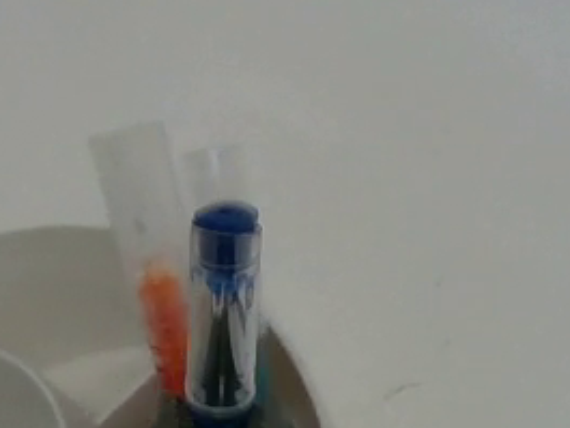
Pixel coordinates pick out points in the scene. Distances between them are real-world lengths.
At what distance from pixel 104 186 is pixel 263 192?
64mm

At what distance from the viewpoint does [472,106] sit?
0.316 m

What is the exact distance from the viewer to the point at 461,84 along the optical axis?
32.2 cm

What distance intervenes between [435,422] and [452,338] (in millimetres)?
28

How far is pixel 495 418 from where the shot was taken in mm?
251

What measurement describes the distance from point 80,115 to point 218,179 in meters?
0.075

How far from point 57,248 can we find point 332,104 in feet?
0.492

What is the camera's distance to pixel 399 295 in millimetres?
279

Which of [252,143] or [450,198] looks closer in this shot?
[450,198]

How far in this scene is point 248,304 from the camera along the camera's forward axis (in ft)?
0.392

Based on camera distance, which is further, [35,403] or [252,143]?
[252,143]

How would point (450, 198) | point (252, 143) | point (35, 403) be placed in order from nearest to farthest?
point (35, 403) < point (450, 198) < point (252, 143)

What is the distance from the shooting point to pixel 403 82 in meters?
0.328

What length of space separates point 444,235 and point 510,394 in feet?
0.196

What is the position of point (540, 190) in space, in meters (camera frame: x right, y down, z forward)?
(0.086, -0.007, 0.291)

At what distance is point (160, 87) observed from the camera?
13.88 inches

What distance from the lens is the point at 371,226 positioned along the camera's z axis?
0.296 metres

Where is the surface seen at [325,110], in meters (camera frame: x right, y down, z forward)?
(0.015, -0.039, 0.328)

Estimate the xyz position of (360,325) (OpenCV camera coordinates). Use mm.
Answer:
(24, 37, 276)

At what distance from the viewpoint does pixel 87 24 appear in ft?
1.255

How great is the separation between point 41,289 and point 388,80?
0.168 metres

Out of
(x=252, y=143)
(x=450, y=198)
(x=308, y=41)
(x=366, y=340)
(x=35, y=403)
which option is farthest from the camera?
(x=308, y=41)

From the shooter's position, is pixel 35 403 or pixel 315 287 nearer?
pixel 35 403
